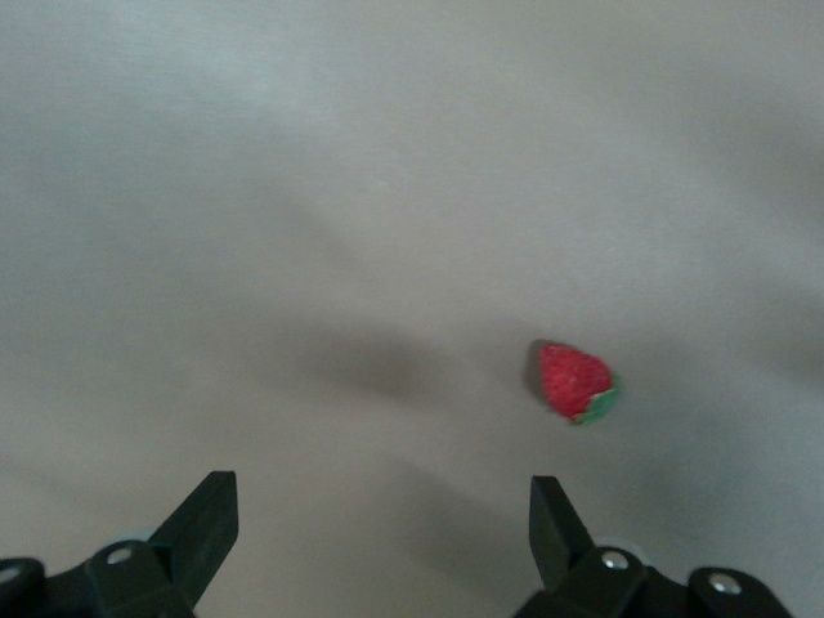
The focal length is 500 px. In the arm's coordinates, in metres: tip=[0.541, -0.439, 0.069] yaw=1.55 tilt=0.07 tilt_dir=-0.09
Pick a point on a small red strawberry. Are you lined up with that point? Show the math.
Small red strawberry: at (580, 385)
Where the gripper would land: (394, 423)
Offset right in the picture ≈ 0.081 m
Offset up in the picture ≈ 0.023 m
Picture right, in the arm's axes = (cos(yaw), sin(yaw)) = (cos(1.55), sin(1.55)) = (0.021, 1.000)
Picture up, in the arm's axes = (-sin(yaw), cos(yaw)) = (-1.000, 0.021)
Move = offset right * picture right + offset up * picture up = 0.081 * (0.021, 1.000) + 0.023 * (-1.000, 0.021) = (-0.021, 0.081) m
Goal = tip + move = (0.541, -0.439) + (-0.021, 0.081) = (0.520, -0.358) m
Distance to move = sqrt((-0.021)^2 + 0.081^2) = 0.084 m
Lined up (within 0.02 m)? 0.084 >= 0.02, so no
